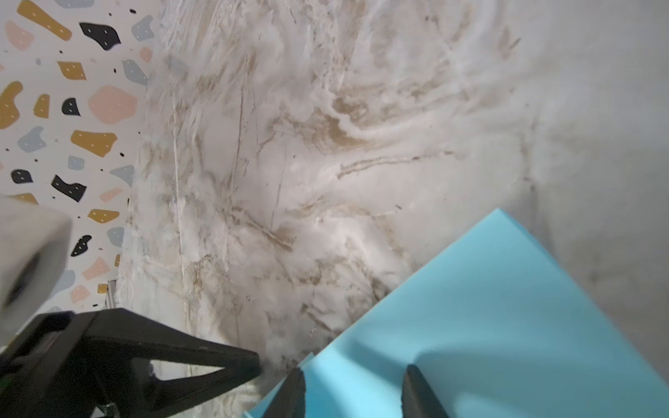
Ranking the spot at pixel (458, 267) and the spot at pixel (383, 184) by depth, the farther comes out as the spot at pixel (383, 184).
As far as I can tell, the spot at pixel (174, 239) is 297 mm from the camera.
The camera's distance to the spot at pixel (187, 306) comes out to 255 mm.
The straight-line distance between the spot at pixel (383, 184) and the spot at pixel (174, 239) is 263 mm.
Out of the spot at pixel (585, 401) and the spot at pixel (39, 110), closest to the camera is the spot at pixel (585, 401).
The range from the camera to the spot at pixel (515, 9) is 81 mm.
